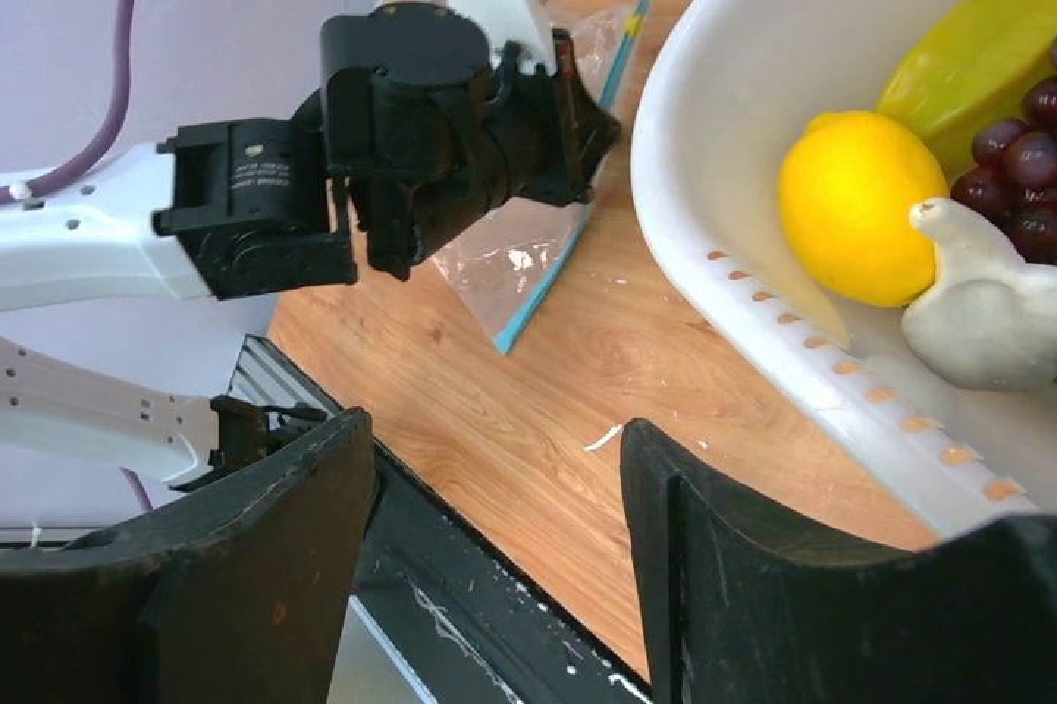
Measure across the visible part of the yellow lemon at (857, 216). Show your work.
Actual size: about 7.5 cm
Opposite edges: (845, 297), (874, 113)
Size in the image = sqrt((874 - 845)^2 + (297 - 113)^2) = 186 px
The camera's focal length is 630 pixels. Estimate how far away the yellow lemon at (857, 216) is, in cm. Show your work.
Depth = focal length * actual size / size in the image = 630 * 7.5 / 186 = 25.4 cm
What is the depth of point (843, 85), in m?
0.283
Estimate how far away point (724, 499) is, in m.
0.091
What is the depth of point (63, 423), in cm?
41.2
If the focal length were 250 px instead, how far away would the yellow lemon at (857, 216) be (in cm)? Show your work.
Depth = focal length * actual size / size in the image = 250 * 7.5 / 186 = 10.1 cm
